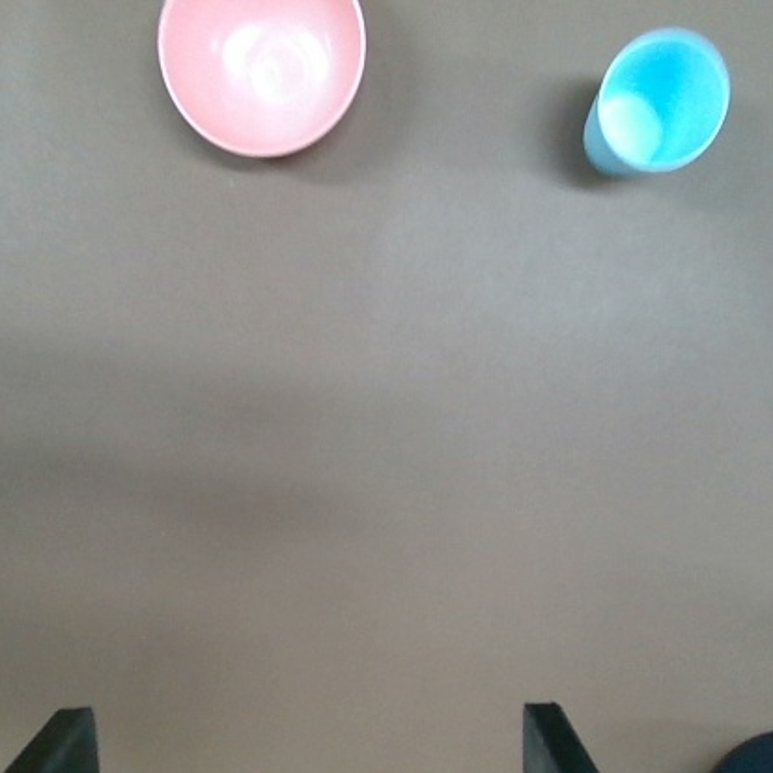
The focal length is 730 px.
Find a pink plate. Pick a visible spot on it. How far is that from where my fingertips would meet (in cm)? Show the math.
Where the fingertips would meet: at (313, 714), depth ≈ 16.4 cm
Pink plate: at (264, 73), depth ≈ 51.5 cm
Forward = object depth - fingertip depth = 51.5 - 16.4 = 35.1 cm
Right of the fingertips ≈ -5.9 cm
Down from the fingertips ≈ -33.0 cm
Straight-line distance = √(forward² + right² + down²) = √(35.1² + (-5.9)² + (-33.0)²) = 48.5 cm
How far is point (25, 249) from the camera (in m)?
0.56
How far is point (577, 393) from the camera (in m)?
0.55
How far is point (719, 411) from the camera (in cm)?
54.5
